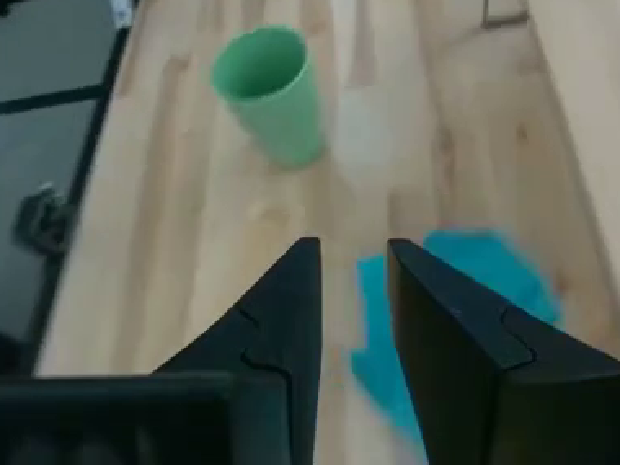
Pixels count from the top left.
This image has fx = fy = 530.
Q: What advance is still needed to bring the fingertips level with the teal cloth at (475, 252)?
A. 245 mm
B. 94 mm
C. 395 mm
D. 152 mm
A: A. 245 mm
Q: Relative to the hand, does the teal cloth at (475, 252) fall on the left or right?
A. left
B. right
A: B. right
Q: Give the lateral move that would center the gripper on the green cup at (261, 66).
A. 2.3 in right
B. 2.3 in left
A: B. 2.3 in left
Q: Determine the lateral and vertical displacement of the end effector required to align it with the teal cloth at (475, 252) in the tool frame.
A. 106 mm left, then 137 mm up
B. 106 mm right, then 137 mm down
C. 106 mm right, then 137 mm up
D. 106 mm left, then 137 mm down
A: B. 106 mm right, then 137 mm down
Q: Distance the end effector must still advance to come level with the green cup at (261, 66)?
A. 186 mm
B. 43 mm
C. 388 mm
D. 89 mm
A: C. 388 mm
